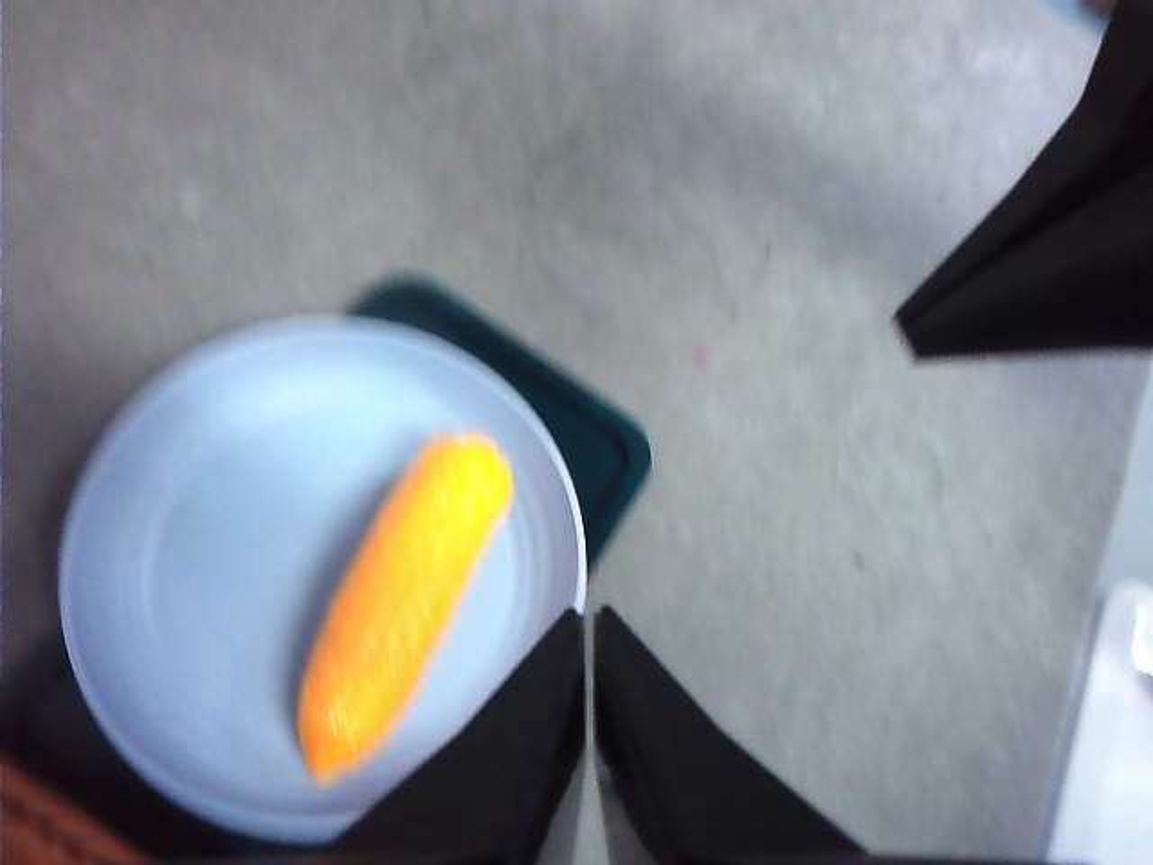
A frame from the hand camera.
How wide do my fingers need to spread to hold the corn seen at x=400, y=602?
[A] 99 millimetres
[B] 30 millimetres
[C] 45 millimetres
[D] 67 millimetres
C

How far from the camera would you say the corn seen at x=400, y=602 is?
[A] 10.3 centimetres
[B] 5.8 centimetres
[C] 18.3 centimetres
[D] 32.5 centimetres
D

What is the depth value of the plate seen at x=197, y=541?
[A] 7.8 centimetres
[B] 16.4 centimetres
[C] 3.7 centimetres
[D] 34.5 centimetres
D

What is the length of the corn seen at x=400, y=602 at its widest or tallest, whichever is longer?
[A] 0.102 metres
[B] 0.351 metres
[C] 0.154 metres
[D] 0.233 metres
C

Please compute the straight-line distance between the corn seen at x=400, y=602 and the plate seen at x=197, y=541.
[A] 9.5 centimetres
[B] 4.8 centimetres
A

